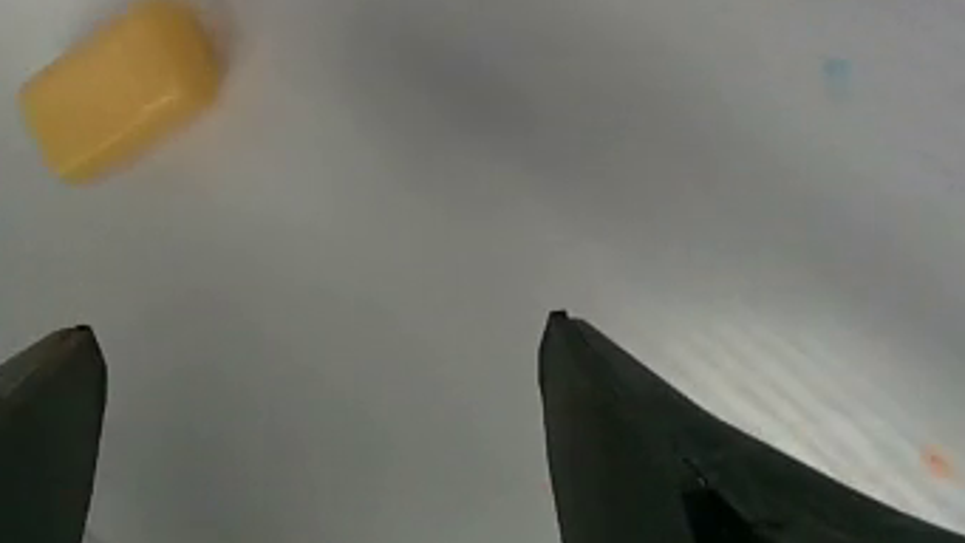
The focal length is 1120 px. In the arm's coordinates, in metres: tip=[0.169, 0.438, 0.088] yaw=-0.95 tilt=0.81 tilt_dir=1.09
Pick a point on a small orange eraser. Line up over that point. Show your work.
Small orange eraser: at (137, 80)
Where the gripper would land: (475, 256)
Error right in the image ≈ -0.061 m
Error up in the image ≈ 0.032 m
Image right, in the arm's axes = (cos(yaw), sin(yaw)) = (cos(-0.95), sin(-0.95)) = (0.582, -0.813)
Image up, in the arm's axes = (-sin(yaw), cos(yaw)) = (0.813, 0.582)
Move = error right × image right + error up × image up = -0.061 × (0.582, -0.813) + 0.032 × (0.813, 0.582) = (-0.009, 0.068) m
Goal = tip + move = (0.169, 0.438) + (-0.009, 0.068) = (0.160, 0.506) m
Length of the move = √((-0.009)² + 0.068²) = 0.069 m
Lined up before moving (within 0.02 m)? 0.069 ≥ 0.02, so no
